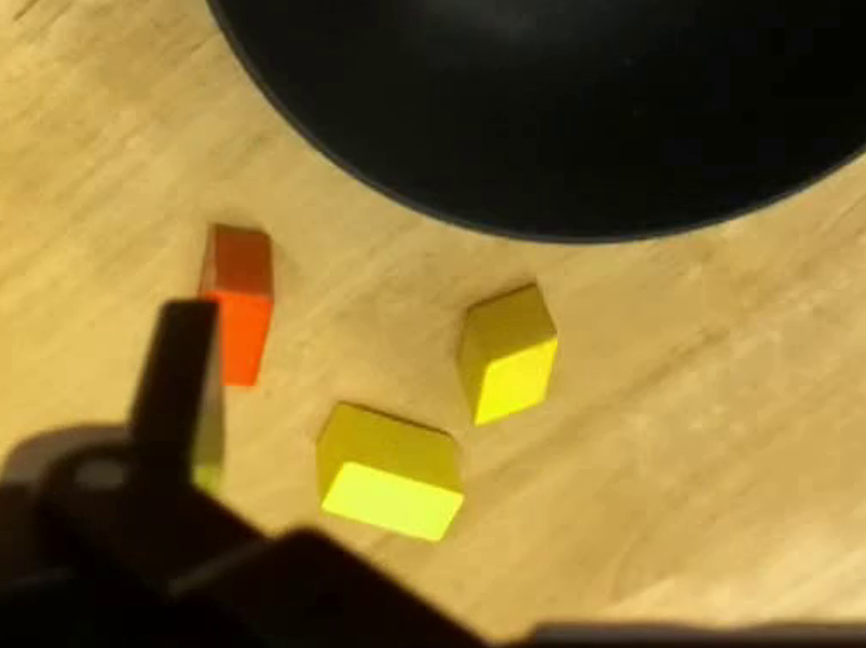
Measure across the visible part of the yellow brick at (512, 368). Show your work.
Actual size ≈ 3.1 cm
Opposite edges: (489, 301), (526, 407)
Size in the image = √((526 − 489)² + (407 − 301)²) = 112 px
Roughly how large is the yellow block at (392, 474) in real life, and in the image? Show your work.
Actual size ≈ 4.3 cm
Opposite edges: (315, 452), (463, 494)
Size in the image = √((463 − 315)² + (494 − 452)²) = 154 px
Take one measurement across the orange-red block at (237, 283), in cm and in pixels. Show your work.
Actual size ≈ 4.1 cm
Opposite edges: (237, 228), (237, 385)
Size in the image = 385 − 228 = 157 px
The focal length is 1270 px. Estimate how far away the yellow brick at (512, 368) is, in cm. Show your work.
Depth = focal length × actual size ÷ size in the image = 1270 × 3.1 ÷ 112 = 35.2 cm
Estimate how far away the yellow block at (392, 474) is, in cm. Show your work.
Depth = focal length × actual size ÷ size in the image = 1270 × 4.3 ÷ 154 = 35.5 cm
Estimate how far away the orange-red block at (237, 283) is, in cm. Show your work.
Depth = focal length × actual size ÷ size in the image = 1270 × 4.1 ÷ 157 = 33.2 cm
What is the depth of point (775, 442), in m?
0.388
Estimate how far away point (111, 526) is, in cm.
10.6
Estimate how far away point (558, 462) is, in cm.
38.5
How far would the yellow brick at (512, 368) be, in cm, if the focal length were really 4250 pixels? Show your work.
Depth = focal length × actual size ÷ size in the image = 4250 × 3.1 ÷ 112 = 117.6 cm
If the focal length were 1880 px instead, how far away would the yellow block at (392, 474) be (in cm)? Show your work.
Depth = focal length × actual size ÷ size in the image = 1880 × 4.3 ÷ 154 = 52.5 cm
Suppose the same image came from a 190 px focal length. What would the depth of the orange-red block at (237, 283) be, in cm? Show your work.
Depth = focal length × actual size ÷ size in the image = 190 × 4.1 ÷ 157 = 5.0 cm
